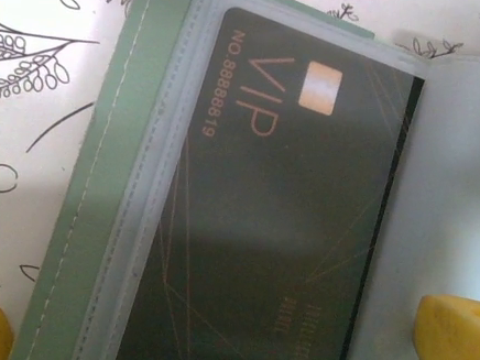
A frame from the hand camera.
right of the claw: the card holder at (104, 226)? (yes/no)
No

